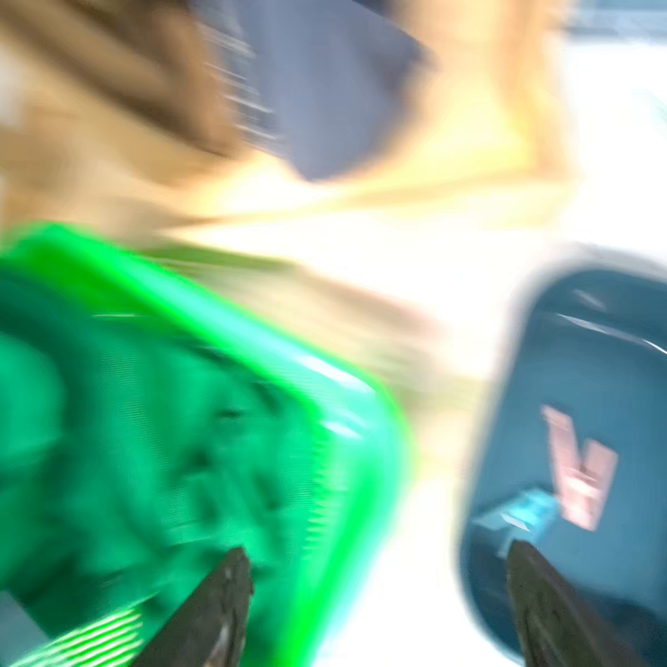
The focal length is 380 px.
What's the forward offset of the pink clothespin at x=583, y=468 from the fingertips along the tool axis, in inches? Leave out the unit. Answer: 6.2
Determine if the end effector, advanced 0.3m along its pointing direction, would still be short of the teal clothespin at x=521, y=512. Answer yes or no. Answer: no
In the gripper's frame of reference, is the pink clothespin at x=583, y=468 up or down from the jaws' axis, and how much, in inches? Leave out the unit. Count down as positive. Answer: 4.7
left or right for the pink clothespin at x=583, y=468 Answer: right
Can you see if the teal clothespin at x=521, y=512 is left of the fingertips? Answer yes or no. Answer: no
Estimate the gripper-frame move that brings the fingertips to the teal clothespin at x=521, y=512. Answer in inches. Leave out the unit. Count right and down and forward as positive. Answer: [4.4, 5.7, 5.5]
